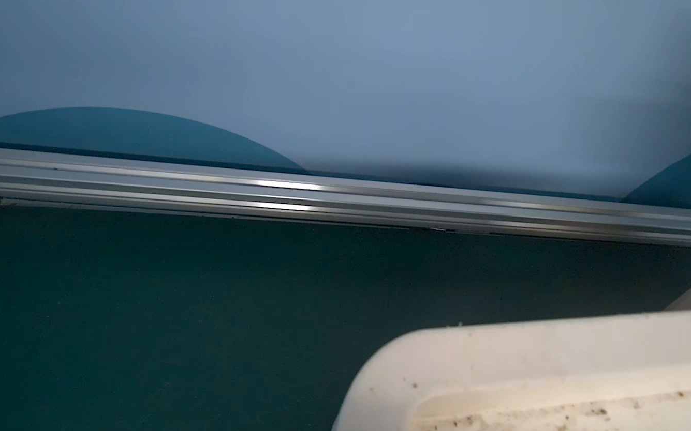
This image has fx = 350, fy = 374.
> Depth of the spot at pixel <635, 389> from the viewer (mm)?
About 100mm.
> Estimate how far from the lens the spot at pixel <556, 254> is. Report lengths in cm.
Approximately 41.3cm.
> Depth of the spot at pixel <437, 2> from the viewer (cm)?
28.2cm, roughly.
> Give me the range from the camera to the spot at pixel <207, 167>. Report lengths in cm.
The camera is 36.6cm from the spot at pixel <207, 167>.
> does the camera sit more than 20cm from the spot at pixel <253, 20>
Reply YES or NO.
YES
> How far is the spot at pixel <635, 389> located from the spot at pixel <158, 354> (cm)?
About 36.3cm.
